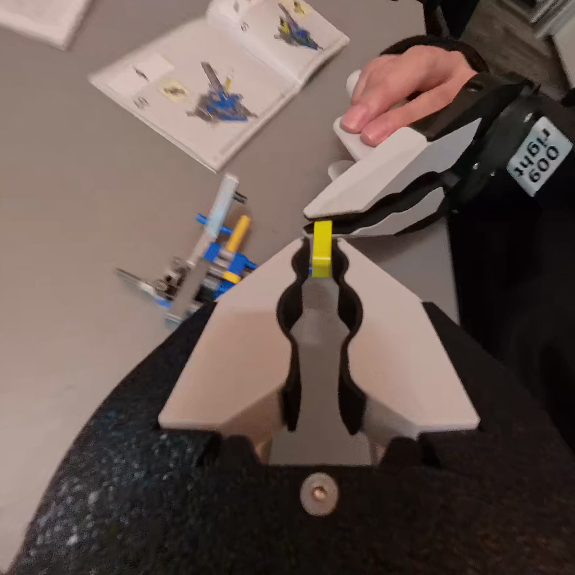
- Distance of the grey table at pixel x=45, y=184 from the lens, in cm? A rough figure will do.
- 21 centimetres
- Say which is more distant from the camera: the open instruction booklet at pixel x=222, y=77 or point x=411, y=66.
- The open instruction booklet at pixel x=222, y=77
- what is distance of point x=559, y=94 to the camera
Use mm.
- 2283 millimetres
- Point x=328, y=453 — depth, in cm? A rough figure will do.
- 20 centimetres
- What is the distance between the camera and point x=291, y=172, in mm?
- 269 millimetres
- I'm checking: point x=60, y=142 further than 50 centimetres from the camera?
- No
